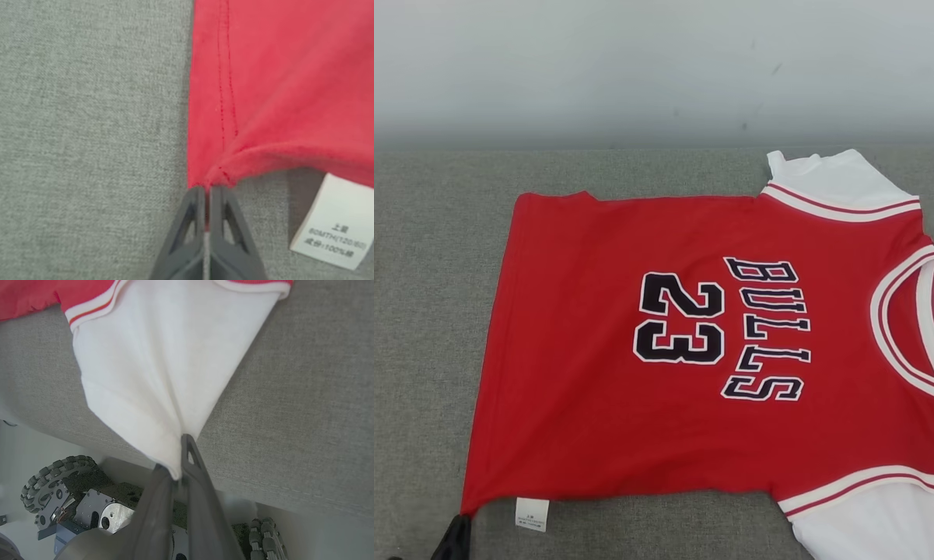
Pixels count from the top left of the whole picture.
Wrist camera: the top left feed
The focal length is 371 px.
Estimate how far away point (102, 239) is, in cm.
11.8
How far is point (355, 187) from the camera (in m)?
0.124
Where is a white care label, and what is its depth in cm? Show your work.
Pixel: (341, 220)
Edge pixels: (325, 262), (353, 183)
Apparent size = √((353 − 325)² + (262 − 183)²) = 84 px
Actual size ≈ 2.9 cm
Distance from the camera = focal length × actual size ÷ apparent size = 371 × 2.9 ÷ 84 = 12.8 cm
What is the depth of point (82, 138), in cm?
13.3
